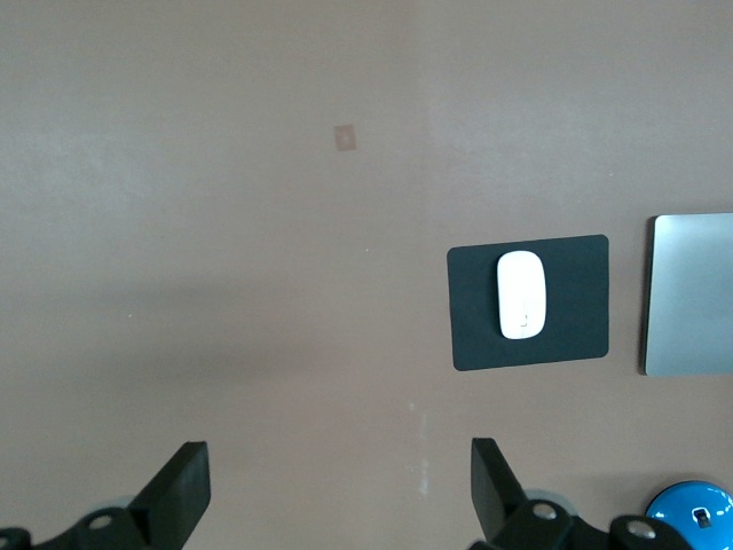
Can you estimate how wide the mouse at [520, 269] actually is? Round it.
=> 6 centimeters.
What's the physical length of the mouse at [520, 269]? Round it.
=> 11 centimeters.
What's the z-distance of the mouse at [520, 269] from the camera? Round it.
=> 55 centimeters.
